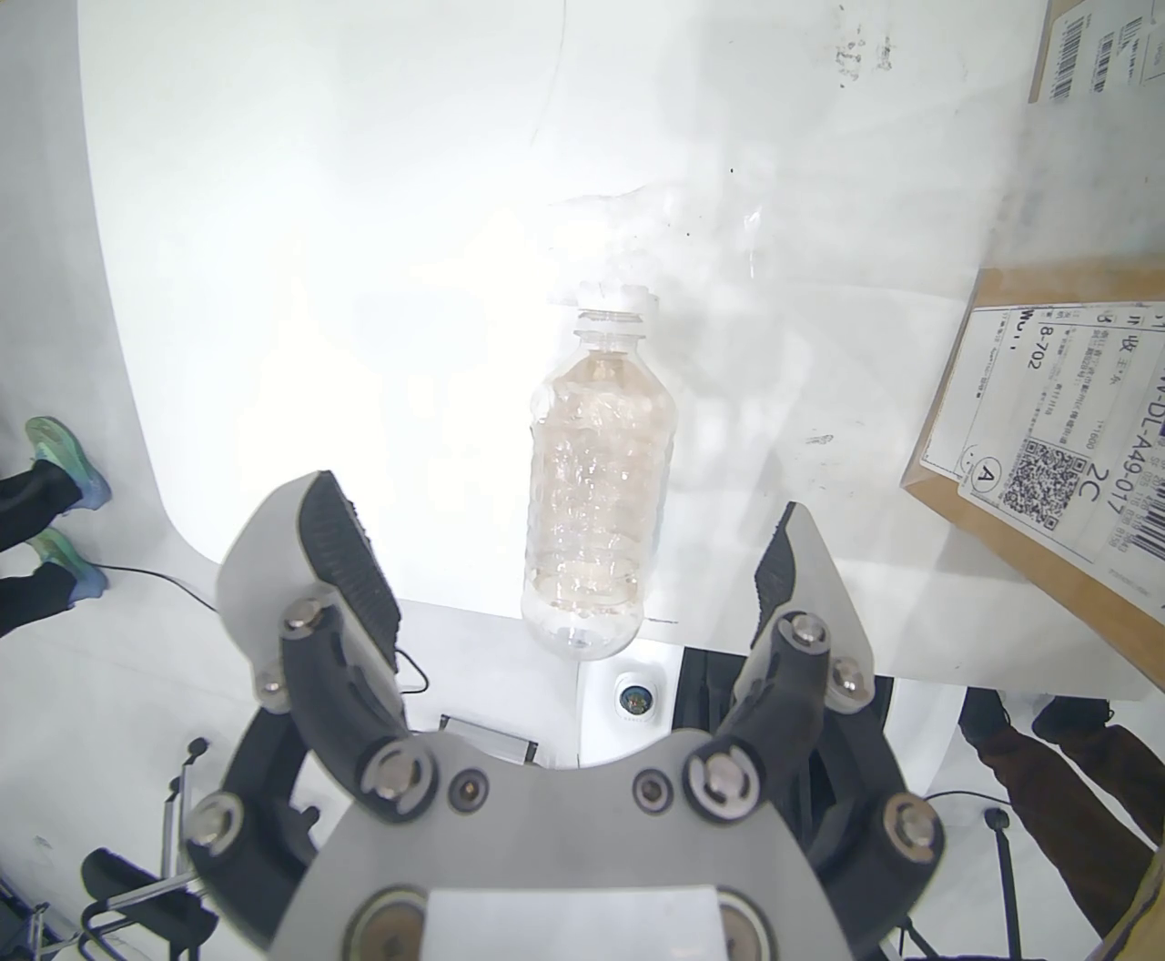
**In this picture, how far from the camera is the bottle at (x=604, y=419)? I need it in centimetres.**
Approximately 18.1 cm.

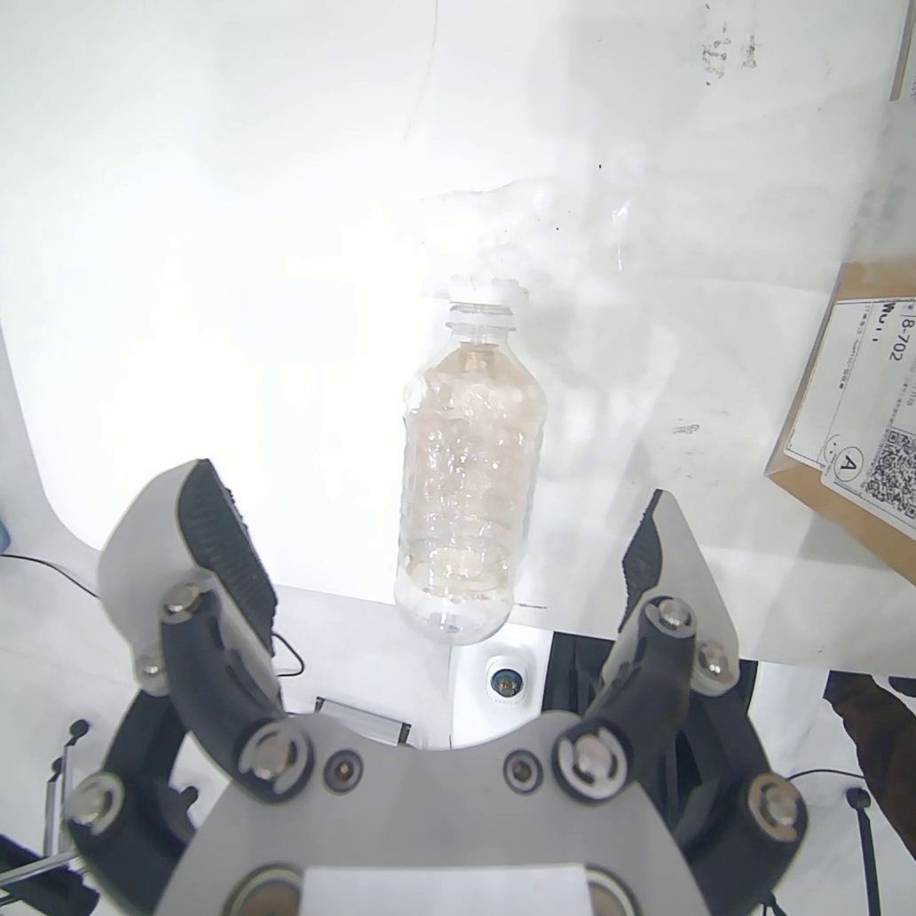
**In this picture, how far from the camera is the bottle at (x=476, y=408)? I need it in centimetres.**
Approximately 18.1 cm.

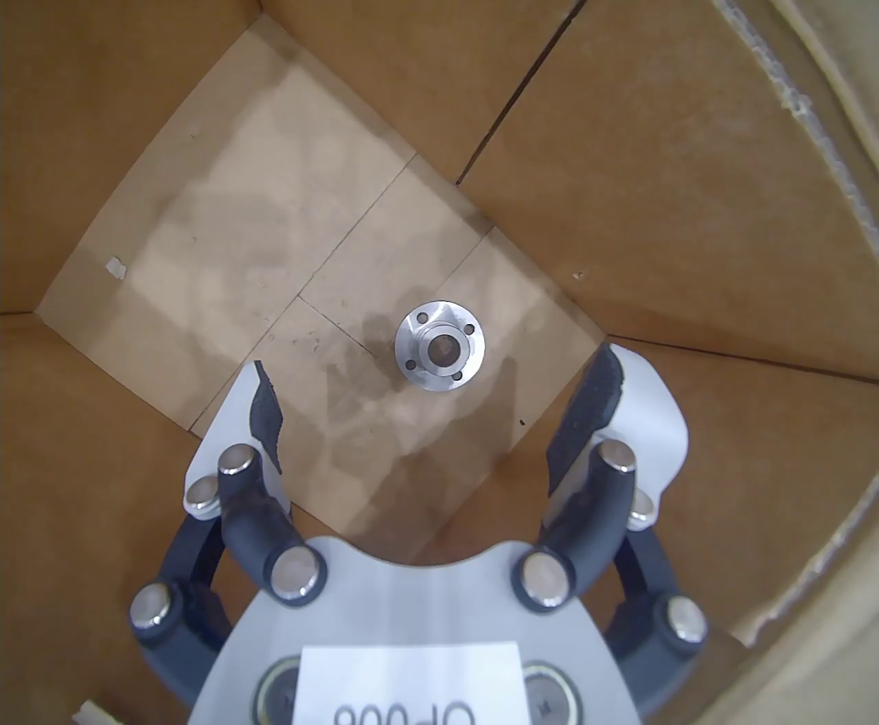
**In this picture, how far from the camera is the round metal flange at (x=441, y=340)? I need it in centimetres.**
Approximately 20.4 cm.

